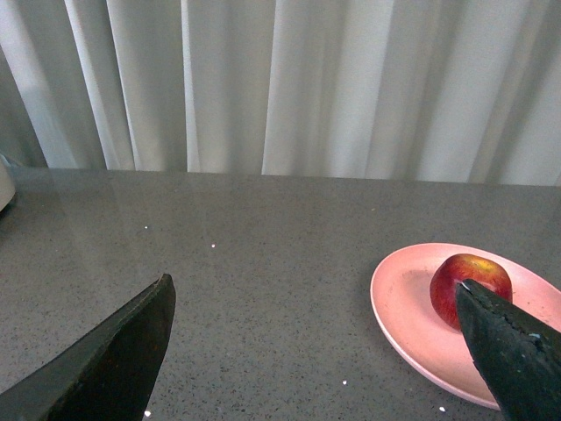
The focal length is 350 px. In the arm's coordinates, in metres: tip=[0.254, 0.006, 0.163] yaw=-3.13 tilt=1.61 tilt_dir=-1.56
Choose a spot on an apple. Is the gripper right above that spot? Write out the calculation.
Apple: pixel (460, 267)
Going straight down, the gripper lands: below the picture
Error right in the picture ≈ 0.184 m
Error up in the picture ≈ 0.215 m
Picture right, in the arm's axes = (cos(yaw), sin(yaw)) = (cos(-3.13), sin(-3.13)) = (-1.000, -0.012)
Picture up, in the arm's axes = (-sin(yaw), cos(yaw)) = (0.012, -1.000)
Move = error right * picture right + error up * picture up = 0.184 * (-1.000, -0.012) + 0.215 * (0.012, -1.000) = (-0.181, -0.217) m
New position = tip + move = (0.254, 0.006) + (-0.181, -0.217) = (0.073, -0.211) m
Length of the move = sqrt((-0.181)^2 + (-0.217)^2) = 0.283 m
Lined up (within 0.02 m)? 0.283 >= 0.02, so no
